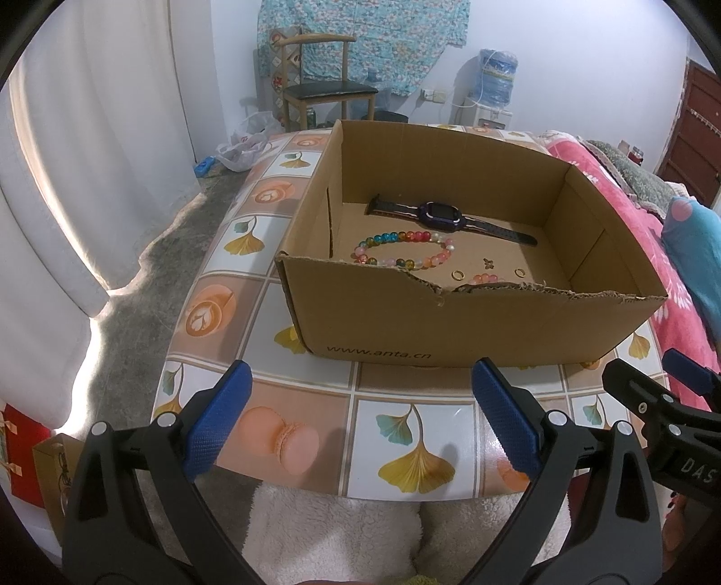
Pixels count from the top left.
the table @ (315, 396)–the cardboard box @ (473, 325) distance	127 millimetres.
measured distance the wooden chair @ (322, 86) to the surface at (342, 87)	112 millimetres.
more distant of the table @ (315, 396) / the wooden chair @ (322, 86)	The wooden chair.
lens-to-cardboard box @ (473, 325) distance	150 millimetres.
